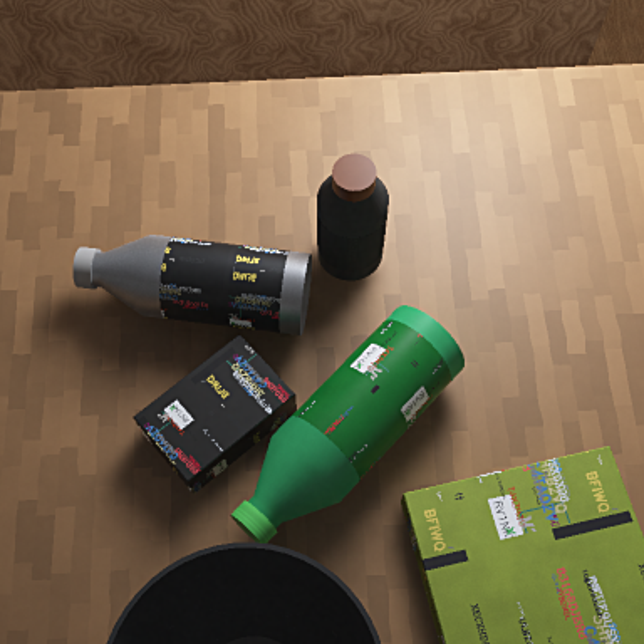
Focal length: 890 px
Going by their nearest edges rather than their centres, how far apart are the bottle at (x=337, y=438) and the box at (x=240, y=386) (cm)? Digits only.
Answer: 1
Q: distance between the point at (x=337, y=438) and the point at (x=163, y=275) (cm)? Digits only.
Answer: 17
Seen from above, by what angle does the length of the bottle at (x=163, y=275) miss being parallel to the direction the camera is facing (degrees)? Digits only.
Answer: 82
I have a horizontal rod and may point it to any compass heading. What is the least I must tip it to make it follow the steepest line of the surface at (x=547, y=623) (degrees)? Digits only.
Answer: 0
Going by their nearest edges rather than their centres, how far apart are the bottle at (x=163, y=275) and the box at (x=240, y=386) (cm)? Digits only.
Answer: 1
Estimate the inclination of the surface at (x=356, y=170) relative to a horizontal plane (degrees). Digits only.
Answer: 0
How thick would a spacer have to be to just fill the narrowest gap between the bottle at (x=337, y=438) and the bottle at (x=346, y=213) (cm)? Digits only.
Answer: 5
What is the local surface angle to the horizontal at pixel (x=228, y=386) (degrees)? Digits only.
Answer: 0
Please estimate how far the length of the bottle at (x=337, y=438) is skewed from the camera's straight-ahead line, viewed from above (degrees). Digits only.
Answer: 42
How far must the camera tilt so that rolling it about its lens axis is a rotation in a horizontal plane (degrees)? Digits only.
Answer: 26
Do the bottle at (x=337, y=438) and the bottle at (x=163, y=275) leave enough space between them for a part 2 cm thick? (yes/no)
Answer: Yes.
